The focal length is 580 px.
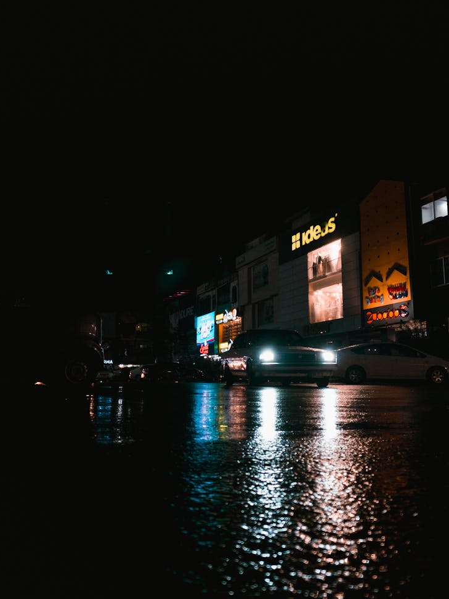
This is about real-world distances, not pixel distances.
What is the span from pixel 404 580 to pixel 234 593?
44 centimetres

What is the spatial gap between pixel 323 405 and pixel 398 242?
95.3 ft

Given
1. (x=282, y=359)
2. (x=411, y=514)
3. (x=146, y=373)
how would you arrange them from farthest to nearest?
(x=146, y=373) > (x=282, y=359) > (x=411, y=514)

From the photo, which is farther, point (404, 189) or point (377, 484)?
point (404, 189)

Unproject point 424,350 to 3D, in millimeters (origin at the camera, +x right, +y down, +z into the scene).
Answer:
(11373, 2887, 32720)

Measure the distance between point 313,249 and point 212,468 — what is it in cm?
4536

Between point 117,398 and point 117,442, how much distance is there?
20.3ft

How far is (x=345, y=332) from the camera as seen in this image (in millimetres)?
40572

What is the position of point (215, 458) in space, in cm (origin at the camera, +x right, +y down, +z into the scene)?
(-6, 100, 361)

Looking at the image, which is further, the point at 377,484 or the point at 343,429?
the point at 343,429

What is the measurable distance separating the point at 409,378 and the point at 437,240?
45.8ft

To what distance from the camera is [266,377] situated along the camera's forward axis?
1591 centimetres

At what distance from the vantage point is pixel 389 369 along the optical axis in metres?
21.0

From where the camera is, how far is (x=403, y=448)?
12.9ft

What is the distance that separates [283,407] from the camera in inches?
314

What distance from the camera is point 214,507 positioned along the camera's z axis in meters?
2.32

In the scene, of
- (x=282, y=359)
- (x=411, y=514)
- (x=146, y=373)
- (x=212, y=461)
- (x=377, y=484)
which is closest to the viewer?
(x=411, y=514)

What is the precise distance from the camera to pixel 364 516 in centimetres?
213

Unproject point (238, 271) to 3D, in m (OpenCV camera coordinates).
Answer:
(1.62, -3.20, 65.92)

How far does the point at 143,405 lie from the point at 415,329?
27738mm

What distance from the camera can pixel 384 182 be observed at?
3821 cm

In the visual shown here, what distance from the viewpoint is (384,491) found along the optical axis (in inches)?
103

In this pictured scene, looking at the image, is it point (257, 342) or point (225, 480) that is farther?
point (257, 342)
